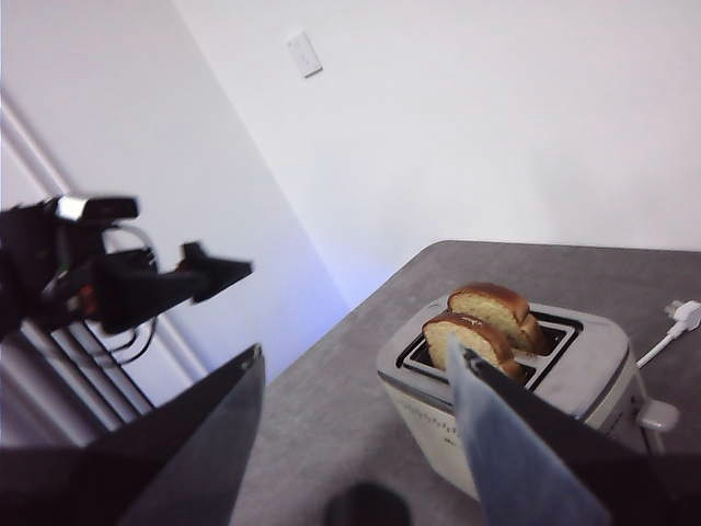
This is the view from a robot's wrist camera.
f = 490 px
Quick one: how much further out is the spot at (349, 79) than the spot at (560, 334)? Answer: 67 centimeters
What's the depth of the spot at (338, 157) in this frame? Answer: 135 centimeters
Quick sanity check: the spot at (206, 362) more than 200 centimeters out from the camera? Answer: no
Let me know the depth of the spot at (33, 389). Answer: 134 centimeters
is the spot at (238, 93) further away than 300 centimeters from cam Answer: no
